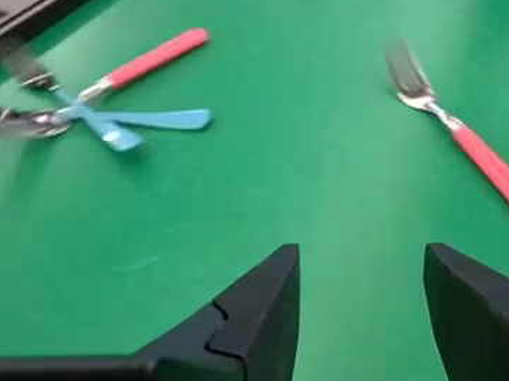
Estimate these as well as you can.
From this vantage point, how far off is the orange-handled fork at (417, 94) (m)? No need to be exact. Just the number.
Answer: 0.36
Relative to my gripper, is the orange-handled fork at (417, 94) on the left or the right?
Answer: right
